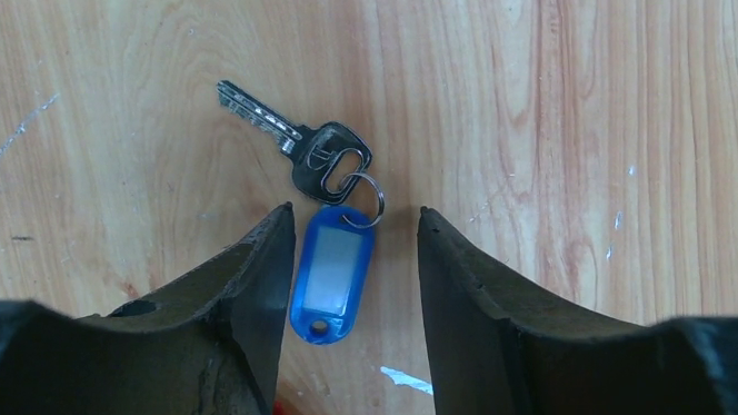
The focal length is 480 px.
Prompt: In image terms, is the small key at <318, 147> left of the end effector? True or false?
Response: True

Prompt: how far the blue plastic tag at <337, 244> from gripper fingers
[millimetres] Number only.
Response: 11

